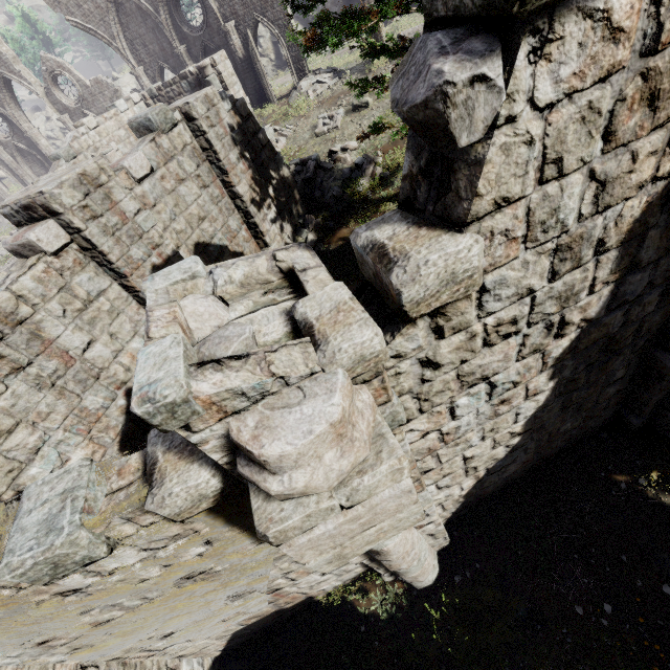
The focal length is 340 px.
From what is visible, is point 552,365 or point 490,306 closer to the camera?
point 490,306

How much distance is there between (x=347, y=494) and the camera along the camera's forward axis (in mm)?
2033

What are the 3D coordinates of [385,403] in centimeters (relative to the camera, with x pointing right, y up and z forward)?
(38, -51, 250)

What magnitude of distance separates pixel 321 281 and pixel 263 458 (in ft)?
4.32

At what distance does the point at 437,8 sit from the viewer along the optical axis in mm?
1802

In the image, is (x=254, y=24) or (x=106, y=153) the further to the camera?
(x=254, y=24)

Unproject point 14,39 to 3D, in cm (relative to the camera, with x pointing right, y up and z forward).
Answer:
(-4244, 3912, 4431)

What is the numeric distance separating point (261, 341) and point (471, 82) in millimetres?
1877

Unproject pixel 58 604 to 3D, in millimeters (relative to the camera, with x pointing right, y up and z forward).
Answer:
(-2659, -2589, 3217)

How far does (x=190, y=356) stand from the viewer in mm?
2010

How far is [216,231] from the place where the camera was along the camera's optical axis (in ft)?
28.8

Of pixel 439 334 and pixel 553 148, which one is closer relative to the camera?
pixel 553 148

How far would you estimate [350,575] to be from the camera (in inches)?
239

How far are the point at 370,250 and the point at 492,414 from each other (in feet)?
9.14

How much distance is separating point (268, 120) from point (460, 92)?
75.7ft

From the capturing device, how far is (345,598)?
6277 millimetres

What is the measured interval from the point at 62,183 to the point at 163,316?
15.4ft

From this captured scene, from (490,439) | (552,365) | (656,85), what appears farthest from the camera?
(490,439)

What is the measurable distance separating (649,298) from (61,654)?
7910mm

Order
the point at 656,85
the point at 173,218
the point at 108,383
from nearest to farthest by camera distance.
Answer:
the point at 656,85
the point at 108,383
the point at 173,218

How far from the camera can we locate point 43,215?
17.2 ft

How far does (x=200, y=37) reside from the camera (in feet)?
68.3

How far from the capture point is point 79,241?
219 inches
